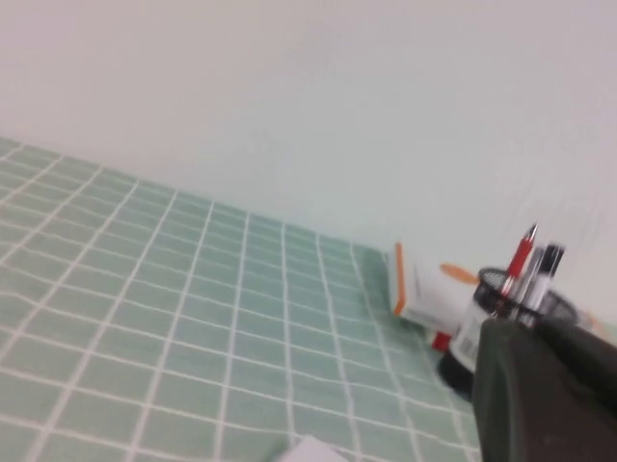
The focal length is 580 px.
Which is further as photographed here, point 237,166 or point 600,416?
point 237,166

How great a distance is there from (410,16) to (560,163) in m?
0.27

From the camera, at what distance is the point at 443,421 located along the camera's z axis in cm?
47.7

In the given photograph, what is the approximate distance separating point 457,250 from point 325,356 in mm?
364

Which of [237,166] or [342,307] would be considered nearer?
[342,307]

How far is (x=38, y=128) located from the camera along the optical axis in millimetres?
731

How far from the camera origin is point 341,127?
2.419 ft

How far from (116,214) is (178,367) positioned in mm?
276

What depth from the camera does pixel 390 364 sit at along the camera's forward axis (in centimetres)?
53.6

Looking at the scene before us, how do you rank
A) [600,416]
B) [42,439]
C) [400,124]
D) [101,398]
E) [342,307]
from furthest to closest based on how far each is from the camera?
[400,124]
[342,307]
[101,398]
[42,439]
[600,416]

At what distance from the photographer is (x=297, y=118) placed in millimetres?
732

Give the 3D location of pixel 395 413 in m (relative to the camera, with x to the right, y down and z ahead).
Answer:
(0.074, 0.138, 0.464)

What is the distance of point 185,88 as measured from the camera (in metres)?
0.71

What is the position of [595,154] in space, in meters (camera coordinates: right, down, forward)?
(0.375, -0.108, 0.754)

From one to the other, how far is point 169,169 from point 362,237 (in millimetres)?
273

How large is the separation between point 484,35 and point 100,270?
0.51 m

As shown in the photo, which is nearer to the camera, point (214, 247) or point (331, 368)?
point (331, 368)

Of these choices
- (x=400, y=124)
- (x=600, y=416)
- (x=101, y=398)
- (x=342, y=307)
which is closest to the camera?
(x=600, y=416)

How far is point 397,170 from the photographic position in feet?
2.50

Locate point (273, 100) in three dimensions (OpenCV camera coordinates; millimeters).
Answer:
(-36, -172, 723)

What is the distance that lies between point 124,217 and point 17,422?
34.2 cm

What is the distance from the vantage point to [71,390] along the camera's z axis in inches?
14.44

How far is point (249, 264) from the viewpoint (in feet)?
2.09
